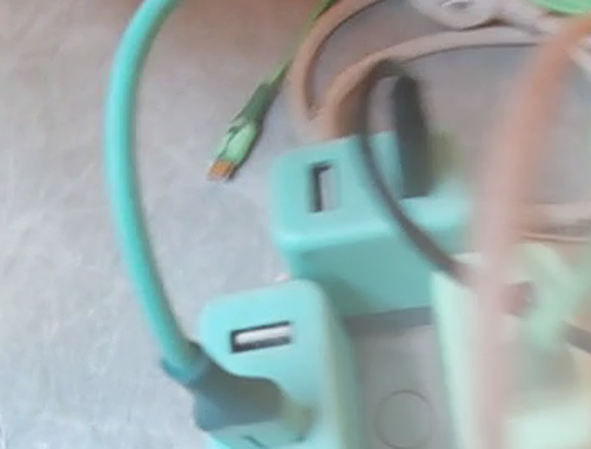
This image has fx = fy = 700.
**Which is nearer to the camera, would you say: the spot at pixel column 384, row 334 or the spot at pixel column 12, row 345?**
the spot at pixel column 384, row 334

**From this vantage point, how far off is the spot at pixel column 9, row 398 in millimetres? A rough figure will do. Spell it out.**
two hundred sixteen millimetres

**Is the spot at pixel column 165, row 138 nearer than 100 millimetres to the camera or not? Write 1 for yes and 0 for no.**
0

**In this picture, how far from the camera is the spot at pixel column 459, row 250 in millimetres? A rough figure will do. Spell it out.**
one hundred thirty millimetres

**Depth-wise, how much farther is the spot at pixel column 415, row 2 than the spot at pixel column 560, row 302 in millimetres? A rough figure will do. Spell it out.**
one hundred thirty-five millimetres

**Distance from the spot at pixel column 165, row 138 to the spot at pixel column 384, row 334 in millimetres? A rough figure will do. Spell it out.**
one hundred twenty-nine millimetres

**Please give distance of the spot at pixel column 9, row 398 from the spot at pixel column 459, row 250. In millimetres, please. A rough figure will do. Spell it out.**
one hundred sixty-three millimetres

